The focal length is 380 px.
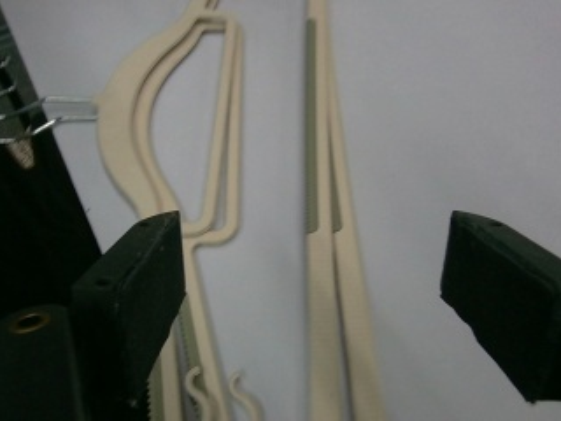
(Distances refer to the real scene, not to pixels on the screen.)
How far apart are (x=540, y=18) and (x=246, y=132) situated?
22.1cm

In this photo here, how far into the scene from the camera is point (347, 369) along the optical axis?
16.3 centimetres

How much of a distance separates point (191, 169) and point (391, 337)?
0.425 ft

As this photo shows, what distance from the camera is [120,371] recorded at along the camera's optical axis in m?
0.07

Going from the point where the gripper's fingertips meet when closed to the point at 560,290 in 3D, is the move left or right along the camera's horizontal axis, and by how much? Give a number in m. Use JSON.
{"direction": "right", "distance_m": 0.039}

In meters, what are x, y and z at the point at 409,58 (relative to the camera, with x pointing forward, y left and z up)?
(0.242, -0.082, 0.097)

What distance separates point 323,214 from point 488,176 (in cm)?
9.6

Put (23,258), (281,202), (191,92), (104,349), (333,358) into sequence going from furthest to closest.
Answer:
(23,258) → (191,92) → (281,202) → (333,358) → (104,349)

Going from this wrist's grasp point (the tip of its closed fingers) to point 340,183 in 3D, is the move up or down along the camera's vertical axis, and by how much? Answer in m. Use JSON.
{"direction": "up", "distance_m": 0.023}

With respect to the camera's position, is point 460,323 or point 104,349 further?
point 460,323

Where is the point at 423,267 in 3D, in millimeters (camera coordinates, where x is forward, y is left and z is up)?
(184, -69, -28)

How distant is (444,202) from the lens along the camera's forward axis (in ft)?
0.65

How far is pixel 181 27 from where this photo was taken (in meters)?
0.24

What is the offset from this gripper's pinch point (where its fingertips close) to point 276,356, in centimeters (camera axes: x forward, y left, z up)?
(5.2, 1.0, -5.5)

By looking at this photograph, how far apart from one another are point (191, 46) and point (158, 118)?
57mm

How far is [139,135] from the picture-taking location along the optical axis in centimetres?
21.0

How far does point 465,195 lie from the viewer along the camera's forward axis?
20.1cm

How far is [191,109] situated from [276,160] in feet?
0.20

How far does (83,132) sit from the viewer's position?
0.21m

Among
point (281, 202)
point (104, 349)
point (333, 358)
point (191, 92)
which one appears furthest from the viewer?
point (191, 92)

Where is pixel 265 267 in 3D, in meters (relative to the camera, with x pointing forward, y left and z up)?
(0.182, 0.007, -0.027)

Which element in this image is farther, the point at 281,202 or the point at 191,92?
the point at 191,92

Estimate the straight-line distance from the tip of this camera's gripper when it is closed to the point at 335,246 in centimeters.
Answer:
7.6

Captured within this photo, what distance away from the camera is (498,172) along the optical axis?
20.8 centimetres

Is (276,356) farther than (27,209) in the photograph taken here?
No

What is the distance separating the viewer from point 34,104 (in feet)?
0.72

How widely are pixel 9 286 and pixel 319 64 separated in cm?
24.8
